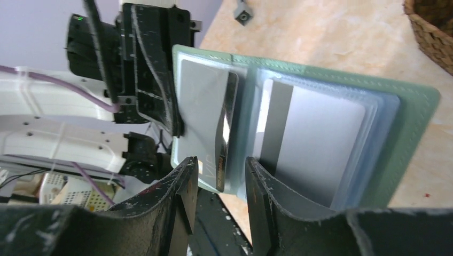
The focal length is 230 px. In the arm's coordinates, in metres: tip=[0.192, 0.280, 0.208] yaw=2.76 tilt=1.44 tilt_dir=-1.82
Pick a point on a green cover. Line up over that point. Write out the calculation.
Green cover: pixel (419, 96)
Spot straight below the gripper: (227, 163)
Offset right in the picture ~ 0.104 m
Offset up in the picture ~ 0.001 m
Picture right, in the arm's axes = (cos(yaw), sin(yaw)) = (cos(2.76), sin(2.76)) = (-0.928, 0.372)
Picture up, in the arm's axes = (-sin(yaw), cos(yaw)) = (-0.372, -0.928)
Move = offset right * picture right + offset up * picture up = 0.104 * (-0.928, 0.372) + 0.001 * (-0.372, -0.928) = (-0.097, 0.038) m
New position = tip + move = (0.192, 0.280) + (-0.097, 0.038) = (0.095, 0.318) m
Distance to move = sqrt((-0.097)**2 + 0.038**2) = 0.104 m
Already lined up (within 0.02 m)? 0.104 >= 0.02, so no
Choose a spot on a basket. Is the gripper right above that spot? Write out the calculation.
Basket: pixel (430, 13)
Spot straight below the gripper: (227, 163)
Offset right in the picture ~ 0.142 m
Offset up in the picture ~ 0.156 m
Picture right, in the arm's axes = (cos(yaw), sin(yaw)) = (cos(2.76), sin(2.76)) = (-0.928, 0.372)
Picture up, in the arm's axes = (-sin(yaw), cos(yaw)) = (-0.372, -0.928)
Move = offset right * picture right + offset up * picture up = 0.142 * (-0.928, 0.372) + 0.156 * (-0.372, -0.928) = (-0.190, -0.092) m
New position = tip + move = (0.192, 0.280) + (-0.190, -0.092) = (0.002, 0.188) m
Distance to move = sqrt((-0.190)**2 + (-0.092)**2) = 0.211 m
Lined up (within 0.02 m)? 0.211 >= 0.02, so no
